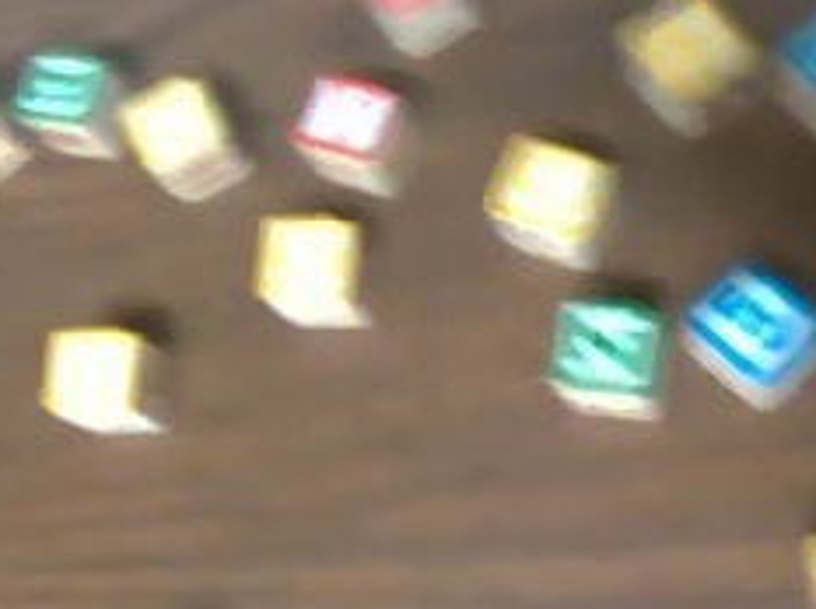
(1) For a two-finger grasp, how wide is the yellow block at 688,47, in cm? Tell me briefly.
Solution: Roughly 3.3 centimeters.
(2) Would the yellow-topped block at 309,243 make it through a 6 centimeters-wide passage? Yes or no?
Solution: yes
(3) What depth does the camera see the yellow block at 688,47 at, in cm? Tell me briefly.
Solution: Somewhere near 39.5 centimeters.
